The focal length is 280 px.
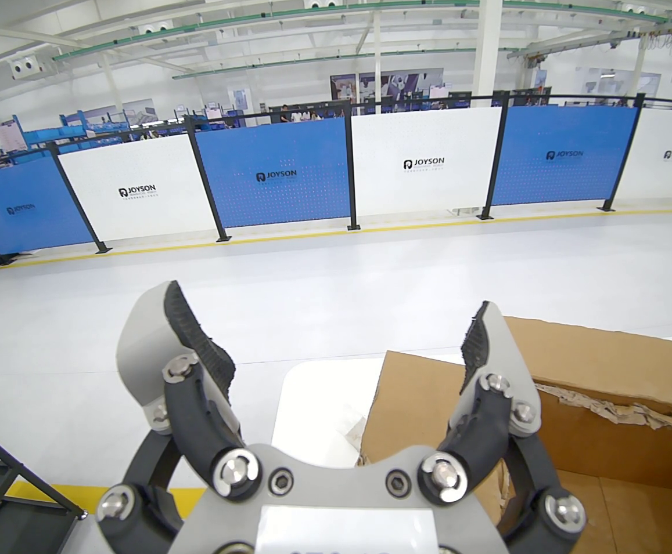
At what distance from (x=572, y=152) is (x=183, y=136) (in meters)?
3.69

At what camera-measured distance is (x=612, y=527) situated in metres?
0.39

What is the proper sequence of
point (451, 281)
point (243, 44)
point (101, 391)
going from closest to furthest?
point (101, 391)
point (451, 281)
point (243, 44)

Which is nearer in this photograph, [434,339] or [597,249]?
[434,339]

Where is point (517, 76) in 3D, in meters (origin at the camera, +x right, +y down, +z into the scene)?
(5.667, -6.286, 8.475)

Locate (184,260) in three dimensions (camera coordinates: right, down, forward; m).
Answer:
(-1.384, -0.149, 2.517)

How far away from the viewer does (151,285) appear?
2168 millimetres

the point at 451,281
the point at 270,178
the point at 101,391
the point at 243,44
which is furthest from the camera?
the point at 243,44

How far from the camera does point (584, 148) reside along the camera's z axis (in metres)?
2.62

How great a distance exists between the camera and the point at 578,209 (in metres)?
3.01

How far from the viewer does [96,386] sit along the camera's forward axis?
4.407ft

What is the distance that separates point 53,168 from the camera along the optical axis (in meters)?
2.50

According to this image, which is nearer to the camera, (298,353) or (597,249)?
(298,353)

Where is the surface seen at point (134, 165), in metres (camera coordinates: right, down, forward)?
(-1.881, -1.043, 2.550)

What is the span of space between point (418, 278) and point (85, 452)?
203.4 cm

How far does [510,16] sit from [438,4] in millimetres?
2748

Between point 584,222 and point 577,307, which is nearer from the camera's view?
point 577,307

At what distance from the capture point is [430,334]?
149.8 centimetres

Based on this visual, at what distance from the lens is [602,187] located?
2.81m

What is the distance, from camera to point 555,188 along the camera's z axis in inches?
111.01

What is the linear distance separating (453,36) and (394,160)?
763.0 cm

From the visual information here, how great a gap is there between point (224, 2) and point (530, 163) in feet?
24.63

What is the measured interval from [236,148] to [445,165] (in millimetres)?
1977
